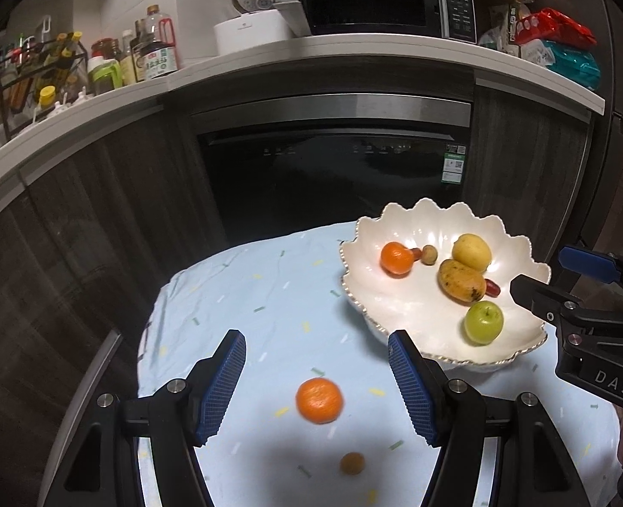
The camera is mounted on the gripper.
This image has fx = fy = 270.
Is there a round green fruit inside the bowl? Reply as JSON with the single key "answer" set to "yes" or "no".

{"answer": "yes"}

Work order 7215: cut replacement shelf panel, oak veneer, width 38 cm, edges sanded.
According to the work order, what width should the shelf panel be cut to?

38 cm

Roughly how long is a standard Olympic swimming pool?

50 metres

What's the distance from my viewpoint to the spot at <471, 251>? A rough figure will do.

31 centimetres

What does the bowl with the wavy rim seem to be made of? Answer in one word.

Ceramic

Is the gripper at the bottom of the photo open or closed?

It is open

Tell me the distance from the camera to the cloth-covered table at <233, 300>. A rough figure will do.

35 centimetres

